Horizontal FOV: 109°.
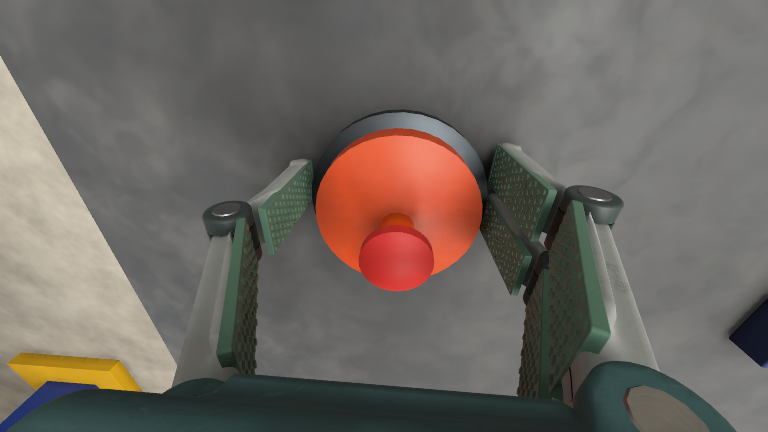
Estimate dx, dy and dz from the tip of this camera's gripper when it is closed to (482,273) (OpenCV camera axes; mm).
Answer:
(70, 61, 50)

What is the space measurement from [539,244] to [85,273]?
2.156 m

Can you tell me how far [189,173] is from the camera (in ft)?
0.640

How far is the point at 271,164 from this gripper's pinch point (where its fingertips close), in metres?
0.089

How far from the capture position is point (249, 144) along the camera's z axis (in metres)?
0.182

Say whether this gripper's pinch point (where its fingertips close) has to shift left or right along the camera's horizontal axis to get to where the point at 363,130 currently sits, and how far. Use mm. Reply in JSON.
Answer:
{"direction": "left", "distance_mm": 21}

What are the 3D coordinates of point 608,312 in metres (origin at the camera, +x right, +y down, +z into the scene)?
(0.049, 0.021, 0.060)

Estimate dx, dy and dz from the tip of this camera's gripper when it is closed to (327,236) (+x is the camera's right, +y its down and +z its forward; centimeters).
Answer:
(-4.5, 2.7, 0.2)

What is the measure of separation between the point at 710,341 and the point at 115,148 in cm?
50.2

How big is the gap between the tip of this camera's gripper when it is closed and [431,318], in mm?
138

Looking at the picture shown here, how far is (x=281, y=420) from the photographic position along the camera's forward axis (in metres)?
0.038

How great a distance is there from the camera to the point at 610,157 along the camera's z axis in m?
0.173

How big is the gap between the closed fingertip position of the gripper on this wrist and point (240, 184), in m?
0.113

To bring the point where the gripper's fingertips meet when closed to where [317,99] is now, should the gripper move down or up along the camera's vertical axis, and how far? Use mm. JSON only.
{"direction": "up", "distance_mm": 55}

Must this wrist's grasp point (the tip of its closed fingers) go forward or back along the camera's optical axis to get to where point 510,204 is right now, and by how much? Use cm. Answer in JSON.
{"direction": "back", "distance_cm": 2.7}

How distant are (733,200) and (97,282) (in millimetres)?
2253

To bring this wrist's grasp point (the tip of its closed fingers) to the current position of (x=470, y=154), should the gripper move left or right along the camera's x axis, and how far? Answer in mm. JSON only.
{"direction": "right", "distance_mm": 42}

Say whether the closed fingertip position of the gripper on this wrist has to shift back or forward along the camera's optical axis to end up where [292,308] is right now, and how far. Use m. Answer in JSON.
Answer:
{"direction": "forward", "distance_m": 0.083}

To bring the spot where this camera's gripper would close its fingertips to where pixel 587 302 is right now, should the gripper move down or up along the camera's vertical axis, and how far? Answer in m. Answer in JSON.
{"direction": "down", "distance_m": 0.034}

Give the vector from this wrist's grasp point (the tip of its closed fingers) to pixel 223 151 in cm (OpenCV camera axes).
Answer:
(-11.6, -2.9, 1.1)
